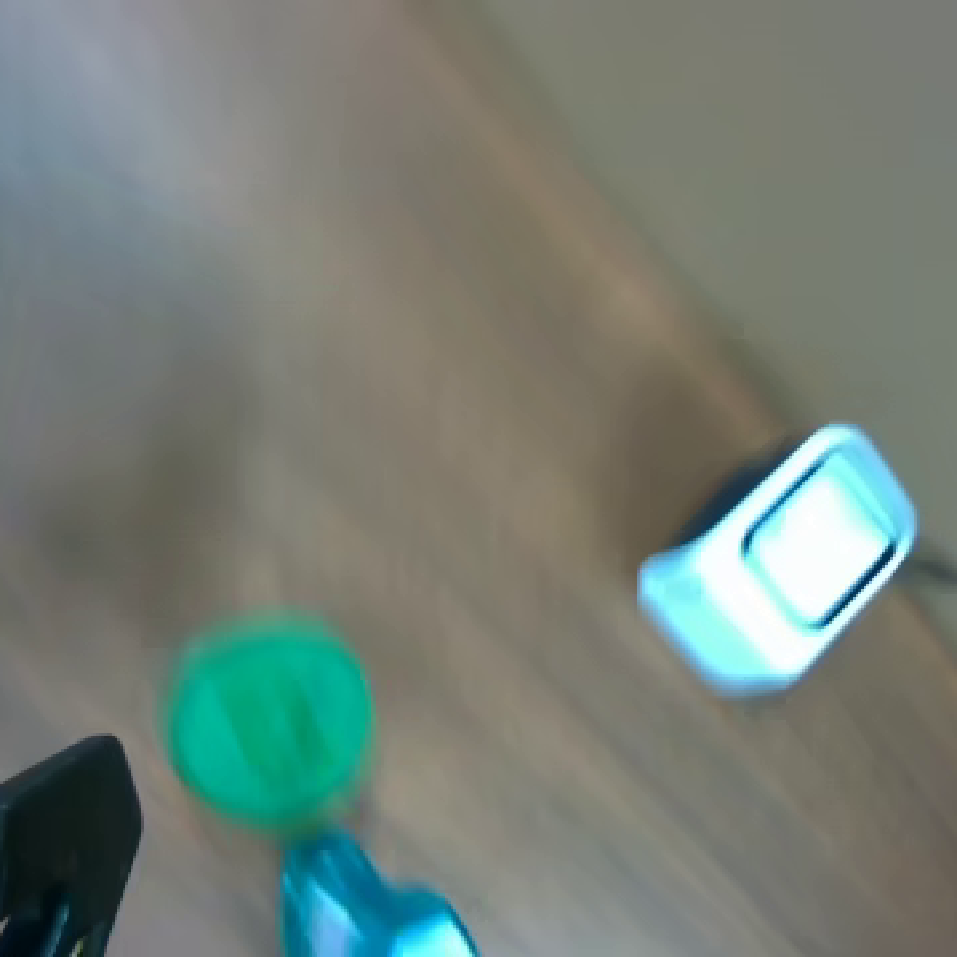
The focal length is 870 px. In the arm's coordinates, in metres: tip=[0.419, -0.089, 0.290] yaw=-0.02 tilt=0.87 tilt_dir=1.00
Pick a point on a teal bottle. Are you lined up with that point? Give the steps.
Teal bottle: at (355, 915)
Going straight down, the gripper lands at: (208, 725)
Error right in the image: about 0.051 m
Error up in the image: about -0.062 m
Image right, in the arm's axes = (cos(yaw), sin(yaw)) = (cos(-0.02), sin(-0.02)) = (1.000, -0.020)
Image up, in the arm's axes = (-sin(yaw), cos(yaw)) = (0.020, 1.000)
Move = error right * image right + error up * image up = 0.051 * (1.000, -0.020) + (-0.062) * (0.020, 1.000) = (0.050, -0.063) m
New position = tip + move = (0.419, -0.089) + (0.050, -0.063) = (0.469, -0.152) m
Distance to move = sqrt(0.050^2 + (-0.063)^2) = 0.080 m
Lined up (within 0.02 m)? 0.080 >= 0.02, so no
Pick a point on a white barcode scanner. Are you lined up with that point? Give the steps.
White barcode scanner: at (790, 553)
Going straight down, the gripper lands at: (208, 725)
Error right in the image: about 0.275 m
Error up in the image: about 0.083 m
Image right, in the arm's axes = (cos(yaw), sin(yaw)) = (cos(-0.02), sin(-0.02)) = (1.000, -0.020)
Image up, in the arm's axes = (-sin(yaw), cos(yaw)) = (0.020, 1.000)
Move = error right * image right + error up * image up = 0.275 * (1.000, -0.020) + 0.083 * (0.020, 1.000) = (0.277, 0.077) m
New position = tip + move = (0.419, -0.089) + (0.277, 0.077) = (0.696, -0.012) m
Distance to move = sqrt(0.277^2 + 0.077^2) = 0.288 m
Lined up (within 0.02 m)? 0.288 >= 0.02, so no
